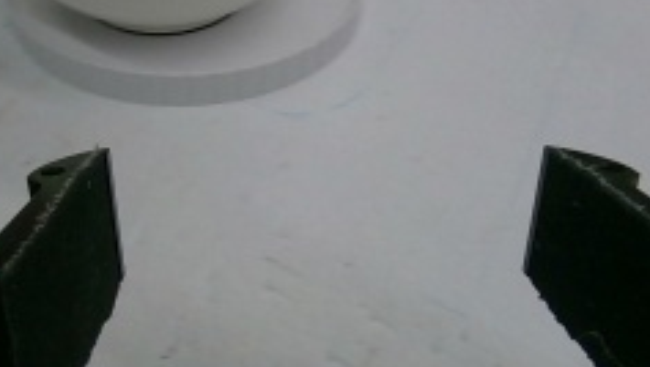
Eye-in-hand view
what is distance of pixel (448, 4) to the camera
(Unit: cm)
Estimated at 30.7 cm.

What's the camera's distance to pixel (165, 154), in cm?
Estimated at 21.8 cm.

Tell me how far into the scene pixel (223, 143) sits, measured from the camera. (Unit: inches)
Approximately 8.8 in.

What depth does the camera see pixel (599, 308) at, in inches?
The camera is 3.6 in from pixel (599, 308).

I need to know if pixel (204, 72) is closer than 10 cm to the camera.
nope

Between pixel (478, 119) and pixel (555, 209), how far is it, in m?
That's roughly 0.149 m.

